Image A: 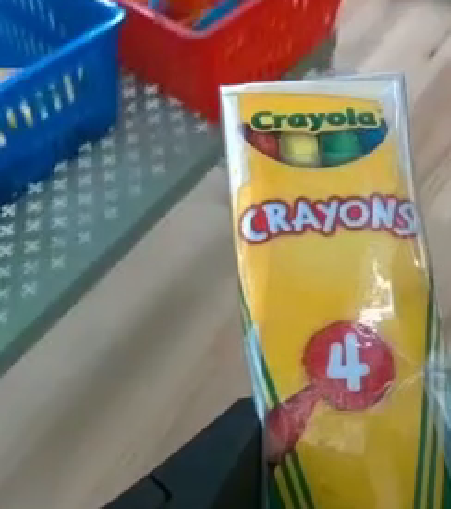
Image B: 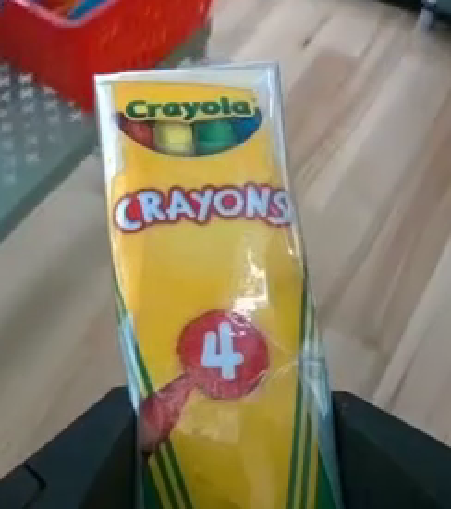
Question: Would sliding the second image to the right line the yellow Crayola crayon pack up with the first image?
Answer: yes

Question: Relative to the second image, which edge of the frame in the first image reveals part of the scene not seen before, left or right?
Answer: left

